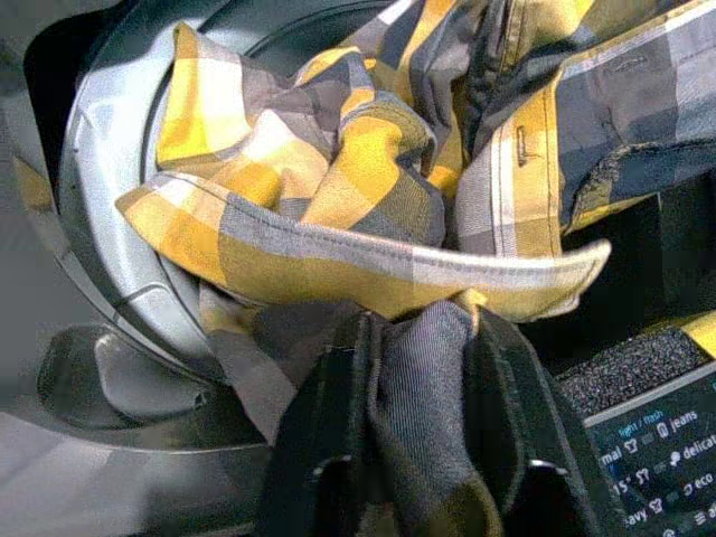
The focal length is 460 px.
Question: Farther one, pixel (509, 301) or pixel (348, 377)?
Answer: pixel (509, 301)

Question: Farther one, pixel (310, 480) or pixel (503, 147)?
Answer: pixel (503, 147)

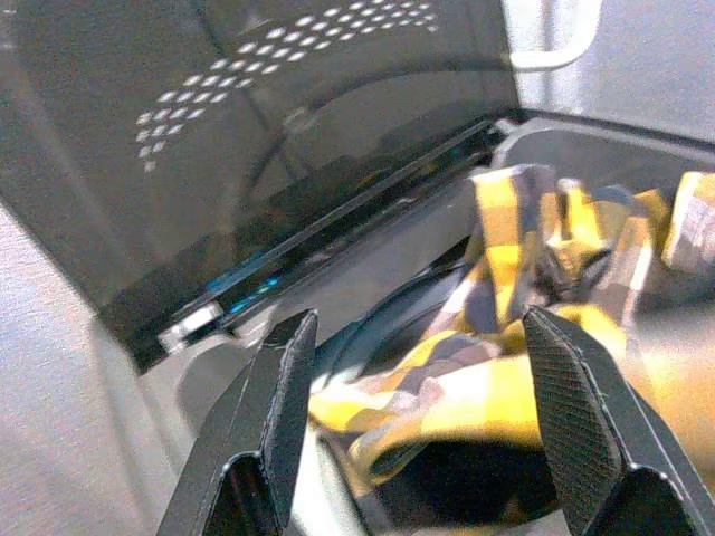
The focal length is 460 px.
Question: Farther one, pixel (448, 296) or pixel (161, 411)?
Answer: pixel (448, 296)

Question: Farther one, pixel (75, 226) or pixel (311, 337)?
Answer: pixel (75, 226)

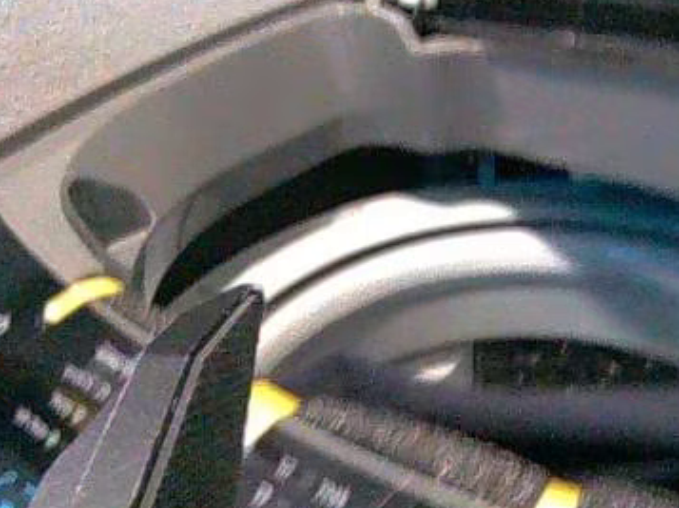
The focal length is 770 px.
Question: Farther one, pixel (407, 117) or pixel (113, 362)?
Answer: pixel (407, 117)

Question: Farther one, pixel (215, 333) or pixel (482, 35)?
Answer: pixel (482, 35)

